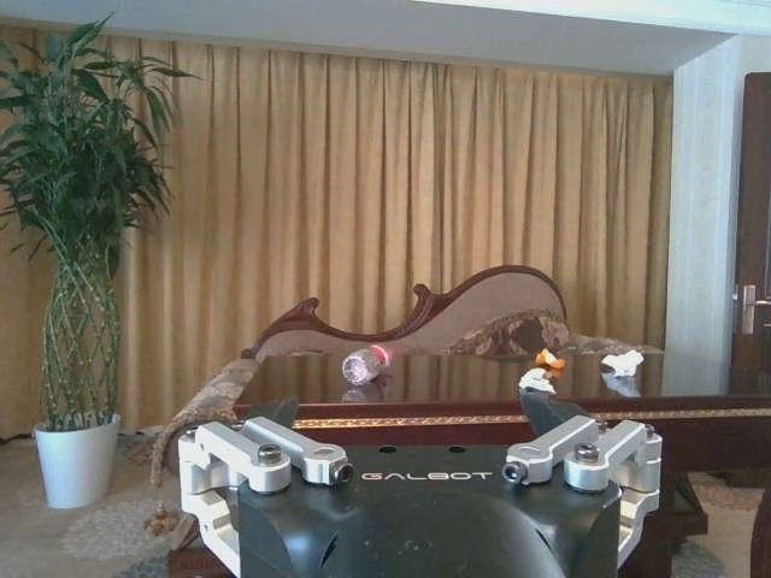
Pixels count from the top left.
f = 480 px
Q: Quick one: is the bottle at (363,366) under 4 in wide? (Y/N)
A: Y
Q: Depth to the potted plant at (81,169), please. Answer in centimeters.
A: About 198.9 cm from the camera.
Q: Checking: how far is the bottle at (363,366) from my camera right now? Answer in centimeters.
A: The bottle at (363,366) sits about 92.3 cm away.
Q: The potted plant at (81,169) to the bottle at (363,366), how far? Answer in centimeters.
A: Best guess: 176.9 cm.
